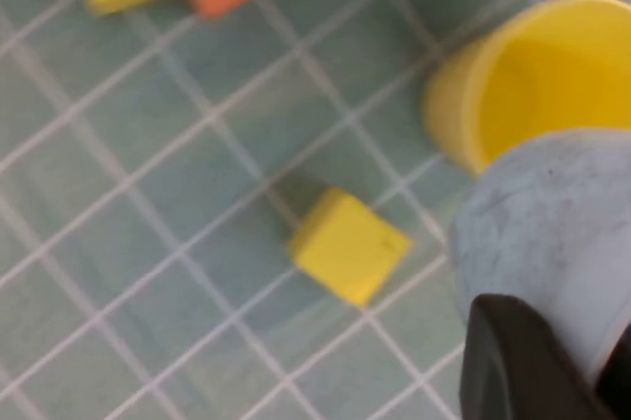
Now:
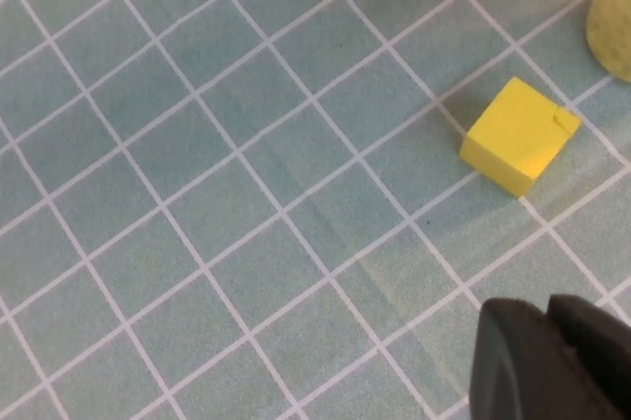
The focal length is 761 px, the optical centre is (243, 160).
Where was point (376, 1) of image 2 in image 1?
[198, 59]
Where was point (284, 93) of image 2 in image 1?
[91, 177]
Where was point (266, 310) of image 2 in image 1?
out of view
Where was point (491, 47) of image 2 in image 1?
[326, 119]
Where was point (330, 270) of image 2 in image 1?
[154, 375]
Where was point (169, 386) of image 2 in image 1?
out of view
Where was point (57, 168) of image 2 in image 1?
out of view
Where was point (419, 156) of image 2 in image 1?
[246, 247]
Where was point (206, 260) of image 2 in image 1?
[14, 373]
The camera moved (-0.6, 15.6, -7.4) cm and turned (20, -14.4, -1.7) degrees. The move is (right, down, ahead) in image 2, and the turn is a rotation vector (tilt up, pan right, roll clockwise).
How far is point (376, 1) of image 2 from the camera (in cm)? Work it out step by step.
Same point in image 1: (198, 59)
Lens distortion: small
Without the rotation = (198, 59) rotated by (-20, 14.4, 1.7) degrees = (393, 332)
Parallax in y = 332 - 1 = 331 px
Pixels from centre = 332 - 160 = 172 px
Depth = (focal length * move down - pixels from centre * move ahead) / parallax = (761 * 15.6 - 172 * (-7.4)) / 331 = (11871.6 - (-1272.8)) / 331 = 13144.4 / 331 = 39.7 cm
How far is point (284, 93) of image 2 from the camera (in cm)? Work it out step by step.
Same point in image 1: (91, 177)
Lens distortion: small
Without the rotation = (91, 177) rotated by (-20, 14.4, 1.7) degrees = (278, 453)
Parallax in y = 453 - 93 = 360 px
Pixels from centre = 453 - 160 = 293 px
Depth = (focal length * move down - pixels from centre * move ahead) / parallax = (761 * 15.6 - 293 * (-7.4)) / 360 = (11871.6 - (-2168.2)) / 360 = 14039.8 / 360 = 39.0 cm
